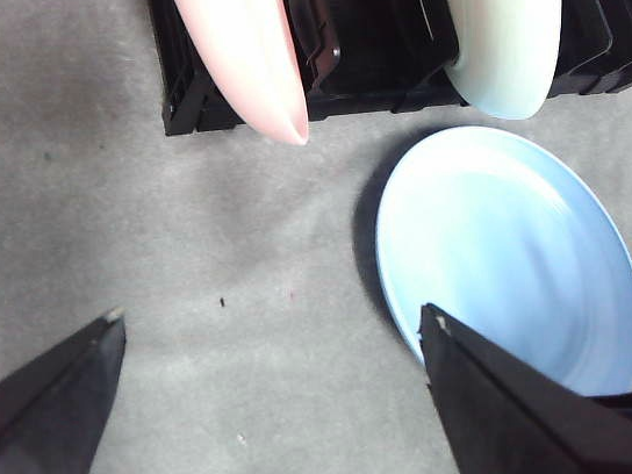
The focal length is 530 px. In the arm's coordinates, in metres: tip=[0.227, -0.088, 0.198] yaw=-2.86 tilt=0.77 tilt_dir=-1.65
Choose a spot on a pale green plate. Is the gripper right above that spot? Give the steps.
Pale green plate: pixel (503, 11)
Going straight down, the gripper lands at: (170, 360)
Gap right in the image ≈ 0.117 m
Gap up in the image ≈ 0.143 m
Image right, in the arm's axes = (cos(yaw), sin(yaw)) = (cos(-2.86), sin(-2.86)) = (-0.961, -0.278)
Image up, in the arm's axes = (-sin(yaw), cos(yaw)) = (0.278, -0.961)
Move = gap right × image right + gap up × image up = 0.117 × (-0.961, -0.278) + 0.143 × (0.278, -0.961) = (-0.073, -0.170) m
Target = tip + move = (0.227, -0.088) + (-0.073, -0.170) = (0.154, -0.258) m
Distance to move = √((-0.073)² + (-0.170)²) = 0.185 m
Lined up (within 0.02 m)? 0.185 ≥ 0.02, so no
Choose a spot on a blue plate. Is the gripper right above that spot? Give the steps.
Blue plate: pixel (509, 253)
Going straight down, the gripper lands at: (170, 360)
Gap right in the image ≈ 0.233 m
Gap up in the image ≈ 0.075 m
Image right, in the arm's axes = (cos(yaw), sin(yaw)) = (cos(-2.86), sin(-2.86)) = (-0.961, -0.278)
Image up, in the arm's axes = (-sin(yaw), cos(yaw)) = (0.278, -0.961)
Move = gap right × image right + gap up × image up = 0.233 × (-0.961, -0.278) + 0.075 × (0.278, -0.961) = (-0.203, -0.137) m
Target = tip + move = (0.227, -0.088) + (-0.203, -0.137) = (0.024, -0.225) m
Distance to move = √((-0.203)² + (-0.137)²) = 0.245 m
Lined up (within 0.02 m)? 0.245 ≥ 0.02, so no
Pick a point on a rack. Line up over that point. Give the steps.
Rack: pixel (358, 33)
Going straight down, the gripper lands at: (170, 360)
Gap right in the image ≈ 0.110 m
Gap up in the image ≈ 0.215 m
Image right, in the arm's axes = (cos(yaw), sin(yaw)) = (cos(-2.86), sin(-2.86)) = (-0.961, -0.278)
Image up, in the arm's axes = (-sin(yaw), cos(yaw)) = (0.278, -0.961)
Move = gap right × image right + gap up × image up = 0.110 × (-0.961, -0.278) + 0.215 × (0.278, -0.961) = (-0.046, -0.237) m
Target = tip + move = (0.227, -0.088) + (-0.046, -0.237) = (0.181, -0.325) m
Distance to move = √((-0.046)² + (-0.237)²) = 0.241 m
Lined up to begin with (within 0.02 m)? 0.241 ≥ 0.02, so no
